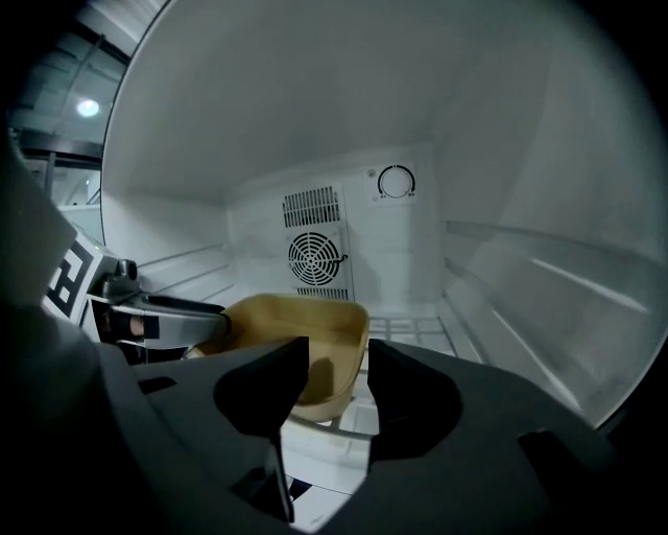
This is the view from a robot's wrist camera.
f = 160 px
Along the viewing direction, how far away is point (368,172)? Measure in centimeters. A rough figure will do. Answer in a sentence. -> From the lens, point (368,172) is about 18cm away.
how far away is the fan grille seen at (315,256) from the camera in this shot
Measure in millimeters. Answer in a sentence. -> In camera coordinates, the fan grille seen at (315,256) has a depth of 220mm.
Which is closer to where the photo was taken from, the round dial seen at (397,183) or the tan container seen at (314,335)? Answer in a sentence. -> Between the round dial seen at (397,183) and the tan container seen at (314,335), the one that comes first in depth is the tan container.
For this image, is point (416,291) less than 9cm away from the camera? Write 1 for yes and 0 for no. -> 0
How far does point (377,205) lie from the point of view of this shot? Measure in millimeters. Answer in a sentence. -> In this image, the depth of point (377,205) is roughly 191mm.
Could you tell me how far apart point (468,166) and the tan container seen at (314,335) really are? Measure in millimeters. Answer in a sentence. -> The 3D distance between point (468,166) and the tan container seen at (314,335) comes to 202mm.
